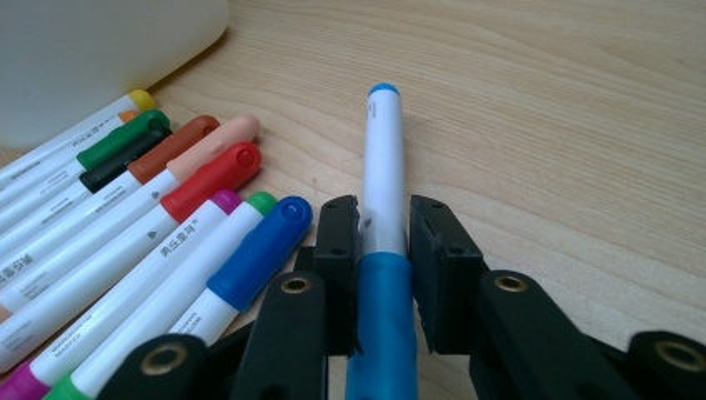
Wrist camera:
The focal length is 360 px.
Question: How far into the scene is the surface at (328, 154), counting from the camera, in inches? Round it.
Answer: Approximately 7 inches

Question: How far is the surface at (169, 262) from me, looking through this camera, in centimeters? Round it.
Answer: Approximately 14 centimeters

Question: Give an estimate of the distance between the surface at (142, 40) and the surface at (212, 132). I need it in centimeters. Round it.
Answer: Approximately 9 centimeters

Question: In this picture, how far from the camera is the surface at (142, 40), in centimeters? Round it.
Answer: Approximately 21 centimeters

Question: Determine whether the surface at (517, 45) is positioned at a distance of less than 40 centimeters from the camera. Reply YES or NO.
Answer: YES

